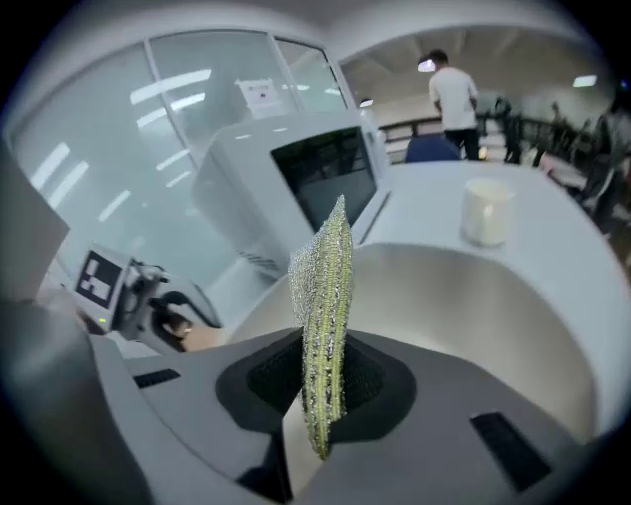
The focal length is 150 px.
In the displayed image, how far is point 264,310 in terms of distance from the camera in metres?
0.17

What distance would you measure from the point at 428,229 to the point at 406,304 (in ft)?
0.62

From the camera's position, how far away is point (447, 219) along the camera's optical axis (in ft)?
0.82

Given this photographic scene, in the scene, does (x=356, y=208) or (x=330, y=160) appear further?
(x=356, y=208)

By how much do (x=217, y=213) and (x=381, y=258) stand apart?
0.864ft

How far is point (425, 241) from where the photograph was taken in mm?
237

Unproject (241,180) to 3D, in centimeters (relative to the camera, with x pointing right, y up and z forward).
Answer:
(-7.0, 6.7, 12.7)

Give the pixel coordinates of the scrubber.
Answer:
(324,326)

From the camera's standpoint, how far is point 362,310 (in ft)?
0.58

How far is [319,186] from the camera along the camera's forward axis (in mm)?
200

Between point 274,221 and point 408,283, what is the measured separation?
6.30 inches

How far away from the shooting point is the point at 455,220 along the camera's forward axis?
238 mm

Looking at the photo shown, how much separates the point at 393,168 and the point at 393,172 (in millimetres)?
68

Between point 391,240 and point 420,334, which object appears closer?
point 420,334

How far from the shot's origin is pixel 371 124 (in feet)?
0.95

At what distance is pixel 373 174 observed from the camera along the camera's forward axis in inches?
12.92

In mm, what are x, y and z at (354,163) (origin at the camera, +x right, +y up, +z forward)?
(75, 172, 262)

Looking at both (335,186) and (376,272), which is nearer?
(376,272)
